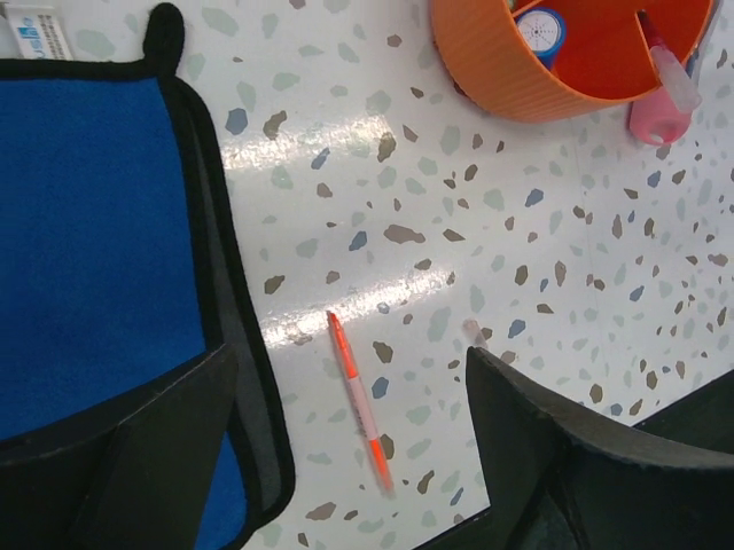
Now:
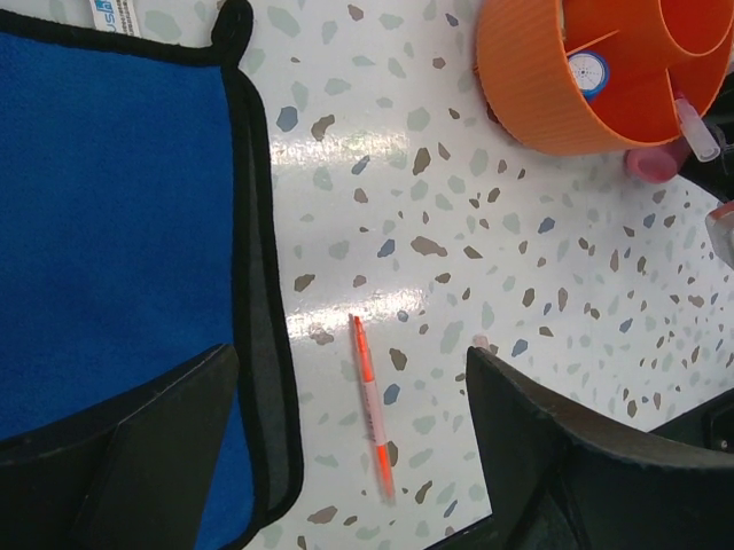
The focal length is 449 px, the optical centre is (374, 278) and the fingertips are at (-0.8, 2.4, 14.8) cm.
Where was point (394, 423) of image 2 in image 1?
[386, 417]
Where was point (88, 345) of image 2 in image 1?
[62, 367]
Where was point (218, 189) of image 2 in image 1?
[171, 202]
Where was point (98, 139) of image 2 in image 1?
[42, 167]
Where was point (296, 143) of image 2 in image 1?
[249, 145]
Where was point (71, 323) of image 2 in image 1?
[42, 348]
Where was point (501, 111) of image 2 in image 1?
[466, 83]
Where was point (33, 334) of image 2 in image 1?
[6, 362]
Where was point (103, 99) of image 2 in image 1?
[40, 126]
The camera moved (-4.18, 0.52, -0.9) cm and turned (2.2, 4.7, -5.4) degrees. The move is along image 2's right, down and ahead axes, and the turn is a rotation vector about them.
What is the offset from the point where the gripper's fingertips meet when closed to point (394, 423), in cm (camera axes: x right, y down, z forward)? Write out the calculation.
Same point in image 1: (386, 417)
Lens distortion: small
Corrected for the turn = (386, 417) rotated by (-2.2, -4.7, 5.4) degrees = (335, 435)
Shift in x = 335 - 394 = -59 px
Pixels from centre = 335 - 374 = -39 px
Depth = (focal length * move right - pixels from centre * move ahead) / shift = (449 * (-4.18) - (-39) * (-0.9)) / (-59) = (-1876.82 - 35.1) / (-59) = -1911.92 / (-59) = 32.4 cm
Right of the camera = (x - centre x) * depth / focal length = (394 - 374) * 32.4 / 449 = 1.4 cm
Down from the camera = (y - centre y) * depth / focal length = (423 - 278) * 32.4 / 449 = 10.5 cm
From the fingertips = (right, down, depth) - fingertips = (1.4, 10.5, 32.4) - (-0.8, 2.4, 14.8) = (2.2, 8.1, 17.6) cm
Between the fingers? no
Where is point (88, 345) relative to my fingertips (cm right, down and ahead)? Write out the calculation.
Same point in image 1: (62, 367)
Lens distortion: small
Corrected for the turn = (62, 367) rotated by (-2.2, -4.7, 5.4) degrees = (-7, 358)
Shift in x = -7 - 88 = -95 px
Pixels from centre = -7 - 374 = -381 px
Depth = (focal length * move right - pixels from centre * move ahead) / shift = (449 * (-4.18) - (-381) * (-0.9)) / (-95) = (-1876.82 - 342.9) / (-95) = -2219.72 / (-95) = 23.4 cm
Right of the camera ~ -15.1 cm
Down from the camera ~ 3.5 cm
From the fingertips = (right, down, depth) - fingertips = (-15.1, 3.5, 23.4) - (-0.8, 2.4, 14.8) = (-14.3, 1.1, 8.6) cm
Between the fingers? no
